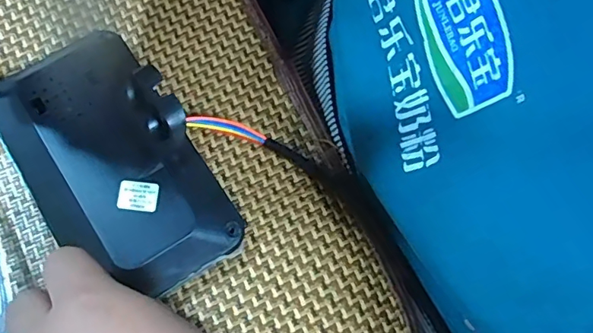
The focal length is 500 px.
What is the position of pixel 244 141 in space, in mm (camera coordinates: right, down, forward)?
(-32, -15, 301)

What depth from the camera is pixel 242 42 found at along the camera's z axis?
324 millimetres

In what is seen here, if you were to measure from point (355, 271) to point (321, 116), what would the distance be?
98mm

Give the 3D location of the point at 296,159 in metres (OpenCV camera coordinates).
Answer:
(-0.002, -0.004, 0.303)

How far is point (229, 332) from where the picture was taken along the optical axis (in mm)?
258

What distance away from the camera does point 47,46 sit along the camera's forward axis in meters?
0.302

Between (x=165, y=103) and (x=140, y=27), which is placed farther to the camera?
(x=140, y=27)

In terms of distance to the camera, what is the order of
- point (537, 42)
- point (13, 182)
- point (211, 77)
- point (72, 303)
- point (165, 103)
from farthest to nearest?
point (211, 77) → point (13, 182) → point (165, 103) → point (537, 42) → point (72, 303)

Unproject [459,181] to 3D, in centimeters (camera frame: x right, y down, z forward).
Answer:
(6.6, 0.6, 21.9)

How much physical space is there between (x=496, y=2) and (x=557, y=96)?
0.146 ft

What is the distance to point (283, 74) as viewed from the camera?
32.1 centimetres

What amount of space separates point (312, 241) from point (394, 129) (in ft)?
0.259

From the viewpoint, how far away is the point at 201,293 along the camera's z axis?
26.7 centimetres

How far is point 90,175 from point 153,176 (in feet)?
0.110

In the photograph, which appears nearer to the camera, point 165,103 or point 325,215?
point 165,103

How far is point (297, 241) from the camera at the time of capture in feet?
0.931

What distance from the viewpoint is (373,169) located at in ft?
0.841

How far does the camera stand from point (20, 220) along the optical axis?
268 millimetres

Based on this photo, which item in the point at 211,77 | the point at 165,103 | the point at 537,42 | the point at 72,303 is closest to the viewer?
the point at 72,303

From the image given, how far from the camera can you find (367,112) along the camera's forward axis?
0.877 feet

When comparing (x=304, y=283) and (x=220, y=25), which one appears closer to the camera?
(x=304, y=283)

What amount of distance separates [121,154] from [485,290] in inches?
7.23

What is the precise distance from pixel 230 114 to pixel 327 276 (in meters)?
0.112
